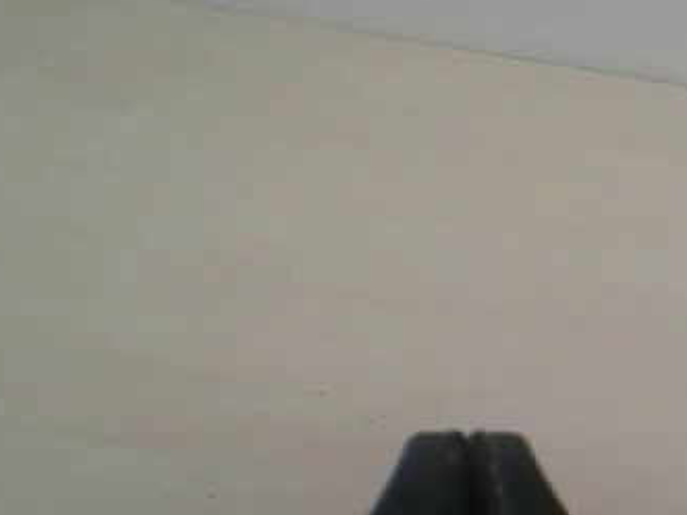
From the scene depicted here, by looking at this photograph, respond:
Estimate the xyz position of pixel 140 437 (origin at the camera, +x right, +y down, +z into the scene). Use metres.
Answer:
(-0.070, 0.062, 0.370)

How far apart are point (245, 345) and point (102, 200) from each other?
0.121 metres

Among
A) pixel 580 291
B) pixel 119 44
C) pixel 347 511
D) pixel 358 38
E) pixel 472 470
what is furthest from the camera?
pixel 358 38

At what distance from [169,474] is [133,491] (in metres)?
0.013

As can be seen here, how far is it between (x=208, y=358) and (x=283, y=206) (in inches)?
4.45

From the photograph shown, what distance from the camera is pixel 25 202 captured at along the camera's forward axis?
1.580 feet

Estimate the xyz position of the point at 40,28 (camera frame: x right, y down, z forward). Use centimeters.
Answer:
(-17.7, -13.6, 63.0)

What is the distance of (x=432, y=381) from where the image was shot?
40.4 centimetres

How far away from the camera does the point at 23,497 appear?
34.6cm

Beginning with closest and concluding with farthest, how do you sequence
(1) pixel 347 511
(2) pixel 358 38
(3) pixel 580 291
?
(1) pixel 347 511 < (3) pixel 580 291 < (2) pixel 358 38

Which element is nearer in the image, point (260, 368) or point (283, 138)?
point (260, 368)

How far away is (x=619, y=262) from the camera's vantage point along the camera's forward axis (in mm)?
483

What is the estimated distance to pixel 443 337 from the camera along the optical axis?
42.7cm

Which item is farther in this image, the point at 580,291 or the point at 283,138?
the point at 283,138

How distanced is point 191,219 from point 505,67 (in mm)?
266

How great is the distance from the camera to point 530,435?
38.4 cm

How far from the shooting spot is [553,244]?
0.491 m

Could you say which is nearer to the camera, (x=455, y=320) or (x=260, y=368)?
(x=260, y=368)

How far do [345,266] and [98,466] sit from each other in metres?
0.147

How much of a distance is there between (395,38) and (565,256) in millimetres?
248

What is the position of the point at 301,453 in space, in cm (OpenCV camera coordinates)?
(-1.4, 6.9, 36.8)

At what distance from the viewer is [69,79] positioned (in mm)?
580

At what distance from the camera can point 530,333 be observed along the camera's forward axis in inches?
17.06
